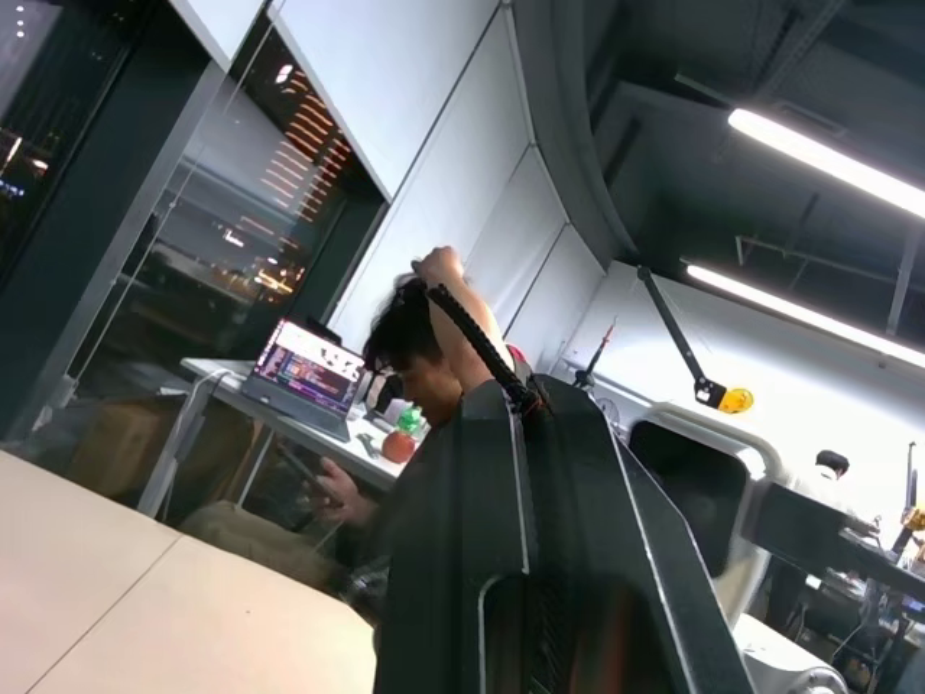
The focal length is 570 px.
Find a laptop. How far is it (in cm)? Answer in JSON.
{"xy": [311, 376], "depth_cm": 157.1}
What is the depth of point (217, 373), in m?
1.406
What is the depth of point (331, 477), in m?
1.125
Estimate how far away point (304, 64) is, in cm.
157.7
